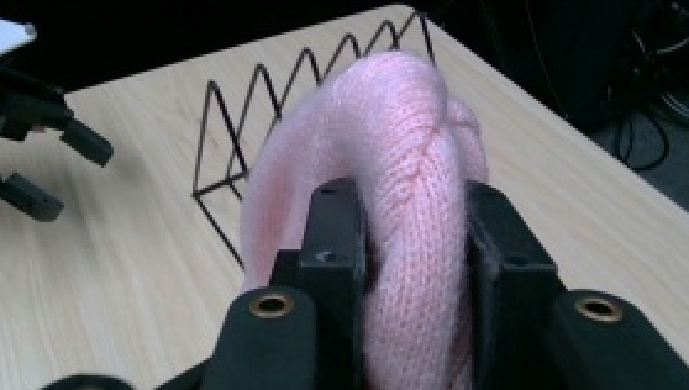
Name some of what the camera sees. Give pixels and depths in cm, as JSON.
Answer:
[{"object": "pink hat", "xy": [408, 181], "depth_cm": 8.6}]

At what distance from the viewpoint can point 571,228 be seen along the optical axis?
47.5 cm

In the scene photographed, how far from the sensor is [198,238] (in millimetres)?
447

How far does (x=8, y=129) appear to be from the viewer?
425 mm

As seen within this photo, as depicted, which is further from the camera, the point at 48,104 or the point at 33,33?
the point at 48,104

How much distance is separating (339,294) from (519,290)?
25mm

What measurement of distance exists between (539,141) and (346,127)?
0.50 m

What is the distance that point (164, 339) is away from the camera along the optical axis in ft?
1.27

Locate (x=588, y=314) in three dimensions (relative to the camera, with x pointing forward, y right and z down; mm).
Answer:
(67, 31, 15)

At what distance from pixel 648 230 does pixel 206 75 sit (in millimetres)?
475

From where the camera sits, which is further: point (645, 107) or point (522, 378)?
point (645, 107)

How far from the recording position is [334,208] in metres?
0.09

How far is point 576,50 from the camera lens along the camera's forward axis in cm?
148.7

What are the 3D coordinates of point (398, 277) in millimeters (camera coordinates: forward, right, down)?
(80, 8, 12)

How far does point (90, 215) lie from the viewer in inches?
18.09

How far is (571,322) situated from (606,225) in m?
0.46

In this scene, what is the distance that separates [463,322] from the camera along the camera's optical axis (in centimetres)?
8.5

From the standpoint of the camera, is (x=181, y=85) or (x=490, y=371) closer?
(x=490, y=371)
